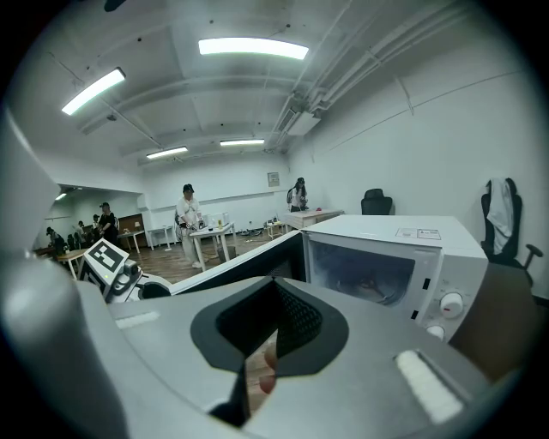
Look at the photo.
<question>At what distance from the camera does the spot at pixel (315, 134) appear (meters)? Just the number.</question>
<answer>3.12</answer>
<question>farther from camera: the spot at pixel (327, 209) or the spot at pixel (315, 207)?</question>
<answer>spot at pixel (315, 207)</answer>
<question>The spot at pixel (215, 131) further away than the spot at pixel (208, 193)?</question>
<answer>no</answer>
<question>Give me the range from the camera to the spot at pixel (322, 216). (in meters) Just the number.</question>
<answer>2.48</answer>
